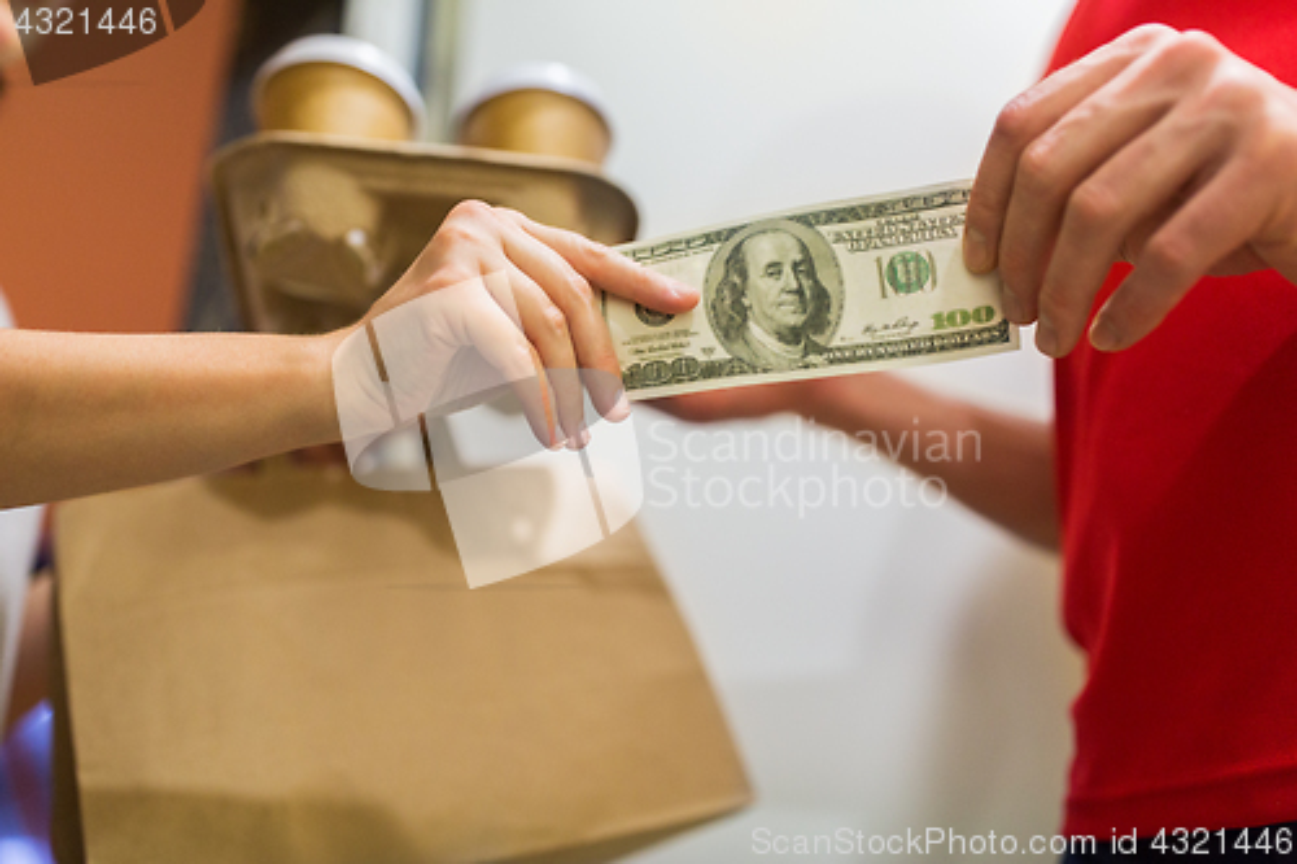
1. Which is further off, the hundred dollar bill or the takeaway coffee cup seen at [338, 92]?
the takeaway coffee cup
2. Pixel [470, 276] further away than the plastic cup lid seen at [354, 60]? (Y/N)
N
3. Which has the lower depth value, pixel [940, 68] or pixel [382, 242]?
pixel [382, 242]
4. What's the distance from my viewpoint to pixel [932, 621] (centimetres)?
55.5 cm
5. What is the distance between the plastic cup lid seen at [354, 60] and the takeaway coffee cup seen at [338, 92], measured point to point (centimetres)?
2.0 cm
6. Estimate, in the real 3D scene, the distance from the hundred dollar bill seen at [815, 297] to pixel [470, 276]. Report lengths in centimetres.
13.4 cm
